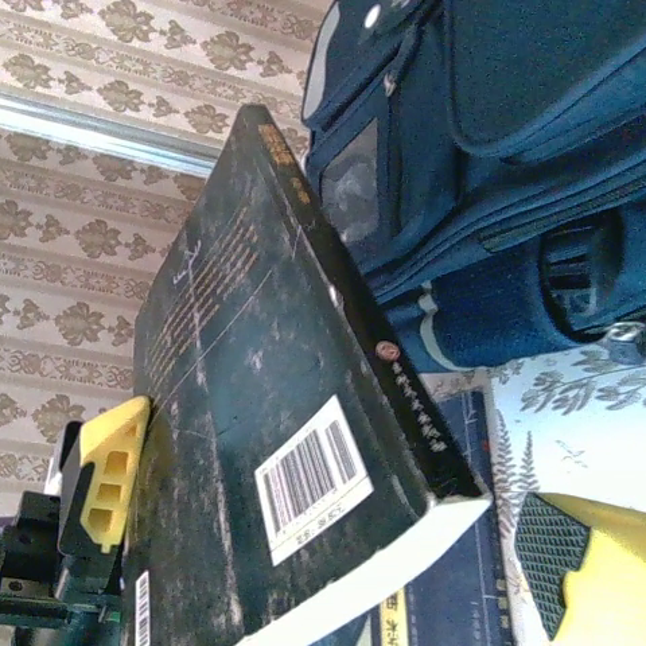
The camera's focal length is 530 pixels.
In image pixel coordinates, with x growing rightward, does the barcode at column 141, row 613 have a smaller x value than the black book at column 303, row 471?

yes

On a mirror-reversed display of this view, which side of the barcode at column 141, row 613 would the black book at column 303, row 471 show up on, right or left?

left

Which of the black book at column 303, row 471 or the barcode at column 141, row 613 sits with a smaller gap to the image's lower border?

the barcode

